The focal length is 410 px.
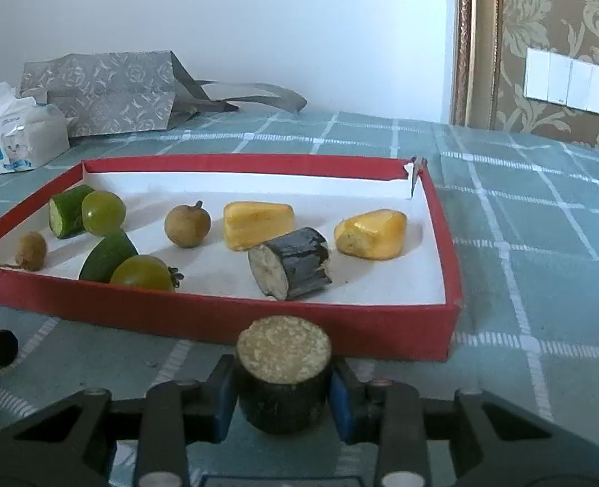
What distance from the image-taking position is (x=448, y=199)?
0.357 m

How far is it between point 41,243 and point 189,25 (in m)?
0.684

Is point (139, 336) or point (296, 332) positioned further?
point (139, 336)

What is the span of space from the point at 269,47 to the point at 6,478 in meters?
0.832

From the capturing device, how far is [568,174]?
0.432m

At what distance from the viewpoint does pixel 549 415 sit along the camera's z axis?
153 mm

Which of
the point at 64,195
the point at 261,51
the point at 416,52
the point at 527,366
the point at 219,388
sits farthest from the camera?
the point at 261,51

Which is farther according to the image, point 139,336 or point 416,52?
point 416,52

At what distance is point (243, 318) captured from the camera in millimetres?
185

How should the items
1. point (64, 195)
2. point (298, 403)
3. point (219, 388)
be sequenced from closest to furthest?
1. point (219, 388)
2. point (298, 403)
3. point (64, 195)

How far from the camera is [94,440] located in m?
0.065

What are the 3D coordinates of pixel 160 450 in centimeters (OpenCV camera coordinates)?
(-2.4, 3.6, 6.3)

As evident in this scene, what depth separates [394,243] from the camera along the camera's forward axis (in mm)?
251

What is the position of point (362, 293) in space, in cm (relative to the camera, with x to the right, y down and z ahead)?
(3.6, 2.8, 23.4)

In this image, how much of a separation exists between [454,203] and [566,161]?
26.9cm

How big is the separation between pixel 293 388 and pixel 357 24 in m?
0.754

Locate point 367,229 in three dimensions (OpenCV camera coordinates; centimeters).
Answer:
(4.1, -0.9, 25.0)

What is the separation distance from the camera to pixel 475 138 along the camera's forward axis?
543mm

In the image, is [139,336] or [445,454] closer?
[445,454]

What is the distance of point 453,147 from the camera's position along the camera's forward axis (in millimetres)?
495

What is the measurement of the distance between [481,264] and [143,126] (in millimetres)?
474

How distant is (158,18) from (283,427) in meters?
0.886

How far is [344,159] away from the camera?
33.5 centimetres
